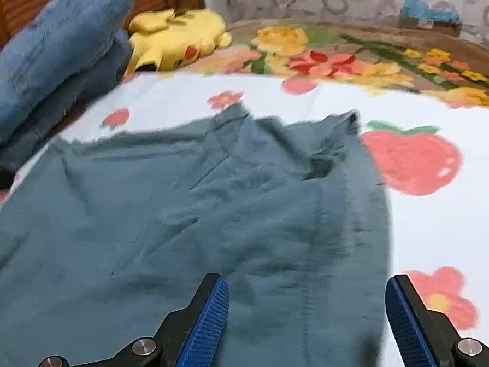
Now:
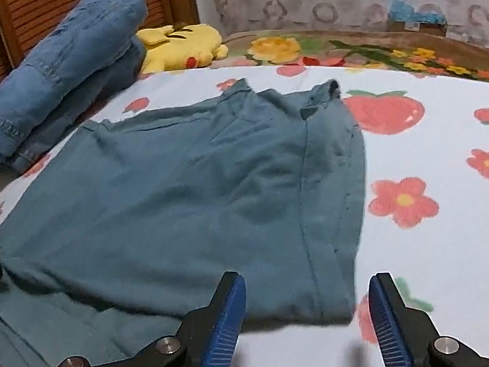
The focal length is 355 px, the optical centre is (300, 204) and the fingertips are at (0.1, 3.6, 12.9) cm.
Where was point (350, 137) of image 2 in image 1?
[372, 200]
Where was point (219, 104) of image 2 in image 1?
[208, 134]
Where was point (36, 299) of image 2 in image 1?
out of view
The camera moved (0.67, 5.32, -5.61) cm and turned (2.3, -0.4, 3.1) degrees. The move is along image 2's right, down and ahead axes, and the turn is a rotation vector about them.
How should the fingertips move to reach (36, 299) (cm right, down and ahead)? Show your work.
Same point in image 1: out of view, so can't triangulate
Estimated depth ≈ 16.7 cm
Right of the camera ≈ -16.2 cm
Down from the camera ≈ 5.8 cm
From the fingertips = (right, down, depth) - fingertips = (-16.2, 5.8, 16.7) - (0.1, 3.6, 12.9) = (-16.3, 2.2, 3.8) cm
Between the fingers? no
